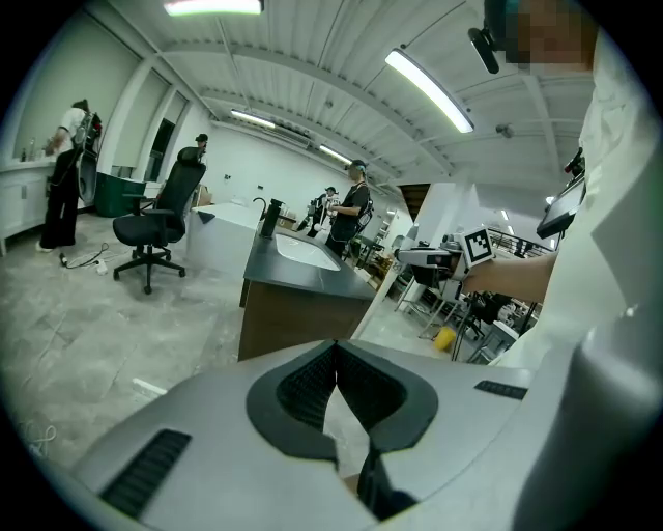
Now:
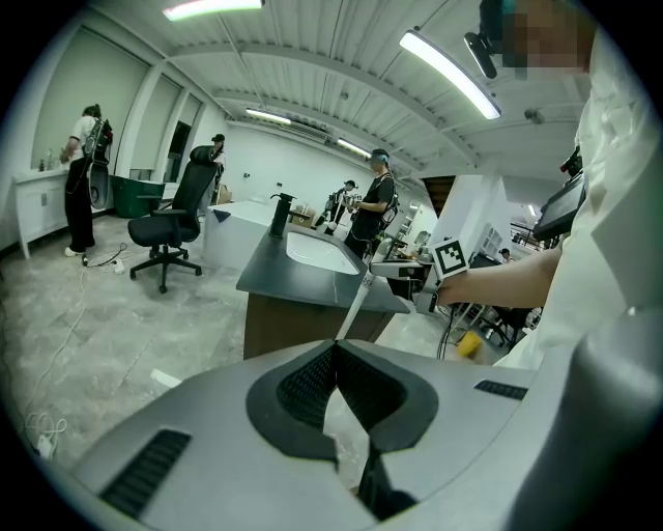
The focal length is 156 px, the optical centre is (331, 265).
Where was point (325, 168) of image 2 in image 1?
[306, 173]
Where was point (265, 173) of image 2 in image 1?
[247, 176]
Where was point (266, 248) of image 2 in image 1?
[258, 248]
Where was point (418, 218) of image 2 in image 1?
[394, 222]
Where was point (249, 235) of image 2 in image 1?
[232, 237]
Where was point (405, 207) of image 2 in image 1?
[382, 213]
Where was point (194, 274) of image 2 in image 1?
[178, 275]
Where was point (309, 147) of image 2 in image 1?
[290, 152]
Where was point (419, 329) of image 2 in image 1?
[396, 325]
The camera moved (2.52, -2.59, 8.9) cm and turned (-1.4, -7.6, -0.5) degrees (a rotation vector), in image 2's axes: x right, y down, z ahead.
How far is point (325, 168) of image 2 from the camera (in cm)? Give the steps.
Same point in image 1: (306, 173)
Lens distortion: too large to triangulate
Depth by eye ~ 425.1 cm
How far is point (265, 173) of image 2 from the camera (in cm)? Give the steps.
Same point in image 1: (247, 176)
Lens distortion: too large to triangulate
Depth by eye ~ 404.0 cm
